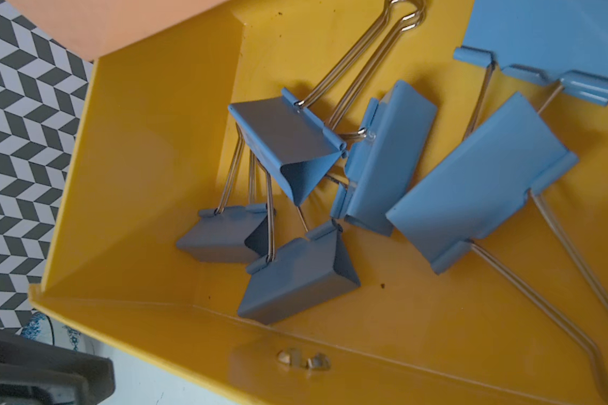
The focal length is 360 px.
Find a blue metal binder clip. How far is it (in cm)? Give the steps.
Pixel: (392, 135)
Opposite edges: (353, 143), (415, 167)
Span in the image = √((415 - 353)² + (167 - 143)²) = 66 px
Actual span ≈ 2.6 cm
Depth = focal length × actual span / span in the image = 360 × 2.6 / 66 = 14.2 cm
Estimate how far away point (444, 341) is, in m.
0.13
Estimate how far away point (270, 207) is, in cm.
18.3
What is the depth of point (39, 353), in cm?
15.2
